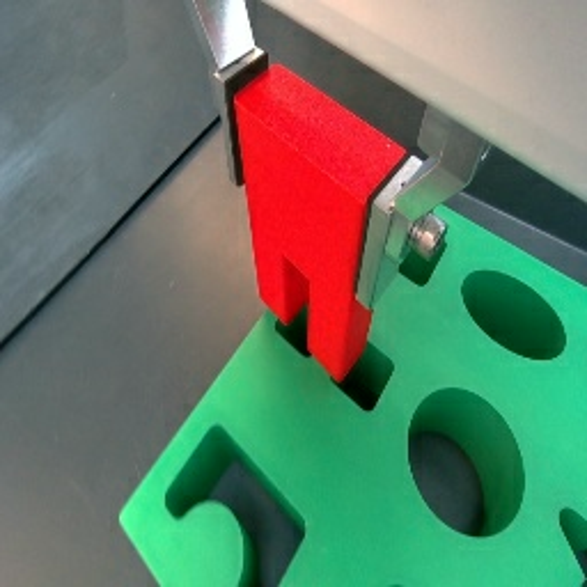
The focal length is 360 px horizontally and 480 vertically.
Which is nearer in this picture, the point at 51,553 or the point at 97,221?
the point at 51,553

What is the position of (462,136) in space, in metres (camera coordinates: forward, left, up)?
(0.086, -0.042, 0.029)

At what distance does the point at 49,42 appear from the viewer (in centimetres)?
30.1

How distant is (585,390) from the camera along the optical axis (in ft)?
0.58

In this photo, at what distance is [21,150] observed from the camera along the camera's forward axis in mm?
286

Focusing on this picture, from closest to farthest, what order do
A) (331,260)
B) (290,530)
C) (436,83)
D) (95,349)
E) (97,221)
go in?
1. (436,83)
2. (331,260)
3. (290,530)
4. (95,349)
5. (97,221)

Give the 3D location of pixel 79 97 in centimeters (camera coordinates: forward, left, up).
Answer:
(31.1, 18.3, 12.9)

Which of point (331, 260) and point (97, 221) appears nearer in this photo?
point (331, 260)

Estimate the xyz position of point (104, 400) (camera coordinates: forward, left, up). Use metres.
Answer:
(0.249, 0.128, -0.056)

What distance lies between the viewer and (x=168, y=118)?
1.157 ft

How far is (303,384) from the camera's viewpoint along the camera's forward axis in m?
0.19

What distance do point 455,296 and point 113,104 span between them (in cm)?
31.3

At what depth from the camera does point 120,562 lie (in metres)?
0.20

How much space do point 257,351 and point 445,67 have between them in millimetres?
152

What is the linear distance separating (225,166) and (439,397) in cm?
25.1

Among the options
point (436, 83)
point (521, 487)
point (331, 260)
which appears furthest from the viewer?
point (521, 487)

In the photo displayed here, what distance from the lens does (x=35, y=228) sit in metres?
0.29

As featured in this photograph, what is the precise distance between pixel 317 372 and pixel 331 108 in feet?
0.34

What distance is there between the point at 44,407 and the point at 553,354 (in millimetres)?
325

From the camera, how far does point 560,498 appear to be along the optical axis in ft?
0.52

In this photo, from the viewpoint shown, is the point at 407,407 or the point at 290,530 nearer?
the point at 407,407

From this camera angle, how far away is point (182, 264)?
0.974 ft

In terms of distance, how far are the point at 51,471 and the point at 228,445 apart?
122 millimetres
